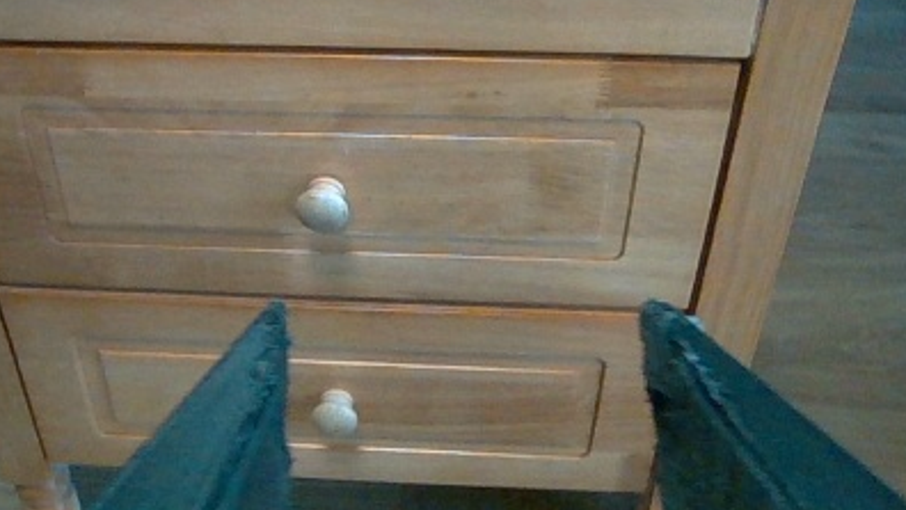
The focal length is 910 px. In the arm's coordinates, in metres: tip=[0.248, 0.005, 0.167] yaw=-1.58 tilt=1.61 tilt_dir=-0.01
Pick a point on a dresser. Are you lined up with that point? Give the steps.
Dresser: at (229, 17)
Spot straight below the gripper: below the image
Error right in the image ≈ -0.076 m
Error up in the image ≈ 0.290 m
Image right, in the arm's axes = (cos(yaw), sin(yaw)) = (cos(-1.58), sin(-1.58)) = (-0.009, -1.000)
Image up, in the arm's axes = (-sin(yaw), cos(yaw)) = (1.000, -0.009)
Move = error right × image right + error up × image up = -0.076 × (-0.009, -1.000) + 0.290 × (1.000, -0.009) = (0.291, 0.073) m
New position = tip + move = (0.248, 0.005) + (0.291, 0.073) = (0.539, 0.078) m
Length of the move = √(0.291² + 0.073²) = 0.300 m
Lined up (within 0.02 m)? 0.300 ≥ 0.02, so no
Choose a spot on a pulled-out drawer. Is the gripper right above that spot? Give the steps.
Pulled-out drawer: at (490, 179)
Spot straight below the gripper: below the image
Error right in the image ≈ 0.038 m
Error up in the image ≈ 0.289 m
Image right, in the arm's axes = (cos(yaw), sin(yaw)) = (cos(-1.58), sin(-1.58)) = (-0.009, -1.000)
Image up, in the arm's axes = (-sin(yaw), cos(yaw)) = (1.000, -0.009)
Move = error right × image right + error up × image up = 0.038 × (-0.009, -1.000) + 0.289 × (1.000, -0.009) = (0.289, -0.041) m
New position = tip + move = (0.248, 0.005) + (0.289, -0.041) = (0.537, -0.036) m
Length of the move = √(0.289² + (-0.041)²) = 0.292 m
Lined up (within 0.02 m)? 0.292 ≥ 0.02, so no
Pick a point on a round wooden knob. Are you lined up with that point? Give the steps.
Round wooden knob: at (321, 206)
Spot straight below the gripper: below the image
Error right in the image ≈ -0.041 m
Error up in the image ≈ 0.277 m
Image right, in the arm's axes = (cos(yaw), sin(yaw)) = (cos(-1.58), sin(-1.58)) = (-0.009, -1.000)
Image up, in the arm's axes = (-sin(yaw), cos(yaw)) = (1.000, -0.009)
Move = error right × image right + error up × image up = -0.041 × (-0.009, -1.000) + 0.277 × (1.000, -0.009) = (0.277, 0.039) m
New position = tip + move = (0.248, 0.005) + (0.277, 0.039) = (0.525, 0.044) m
Length of the move = √(0.277² + 0.039²) = 0.280 m
Lined up (within 0.02 m)? 0.280 ≥ 0.02, so no
